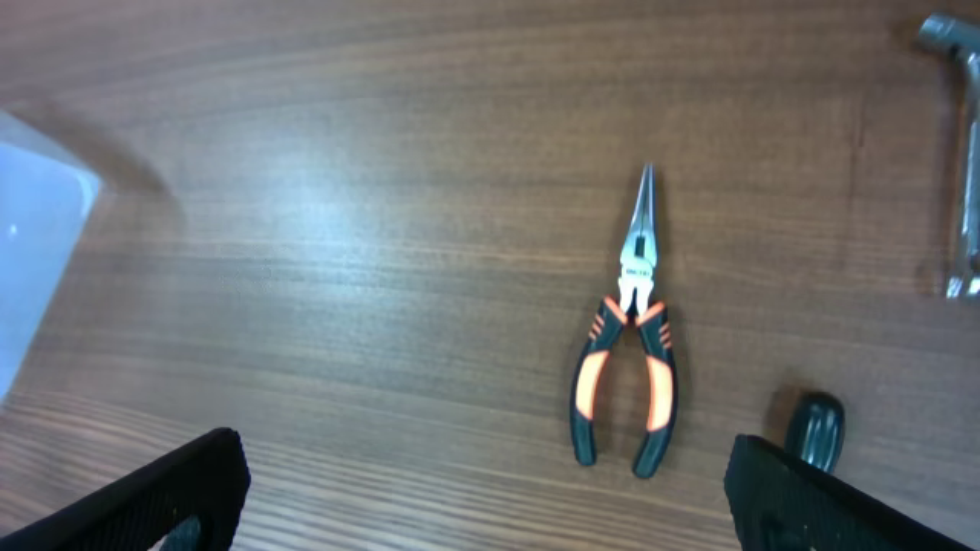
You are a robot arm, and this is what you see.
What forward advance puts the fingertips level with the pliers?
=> 6.8 in
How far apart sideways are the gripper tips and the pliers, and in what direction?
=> Right by 3.2 in
